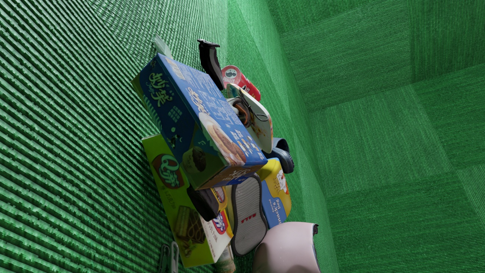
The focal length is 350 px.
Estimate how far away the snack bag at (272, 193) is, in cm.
100.4
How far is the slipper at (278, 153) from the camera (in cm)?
116.4
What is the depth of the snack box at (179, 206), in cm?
61.2
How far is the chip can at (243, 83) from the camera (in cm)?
112.0
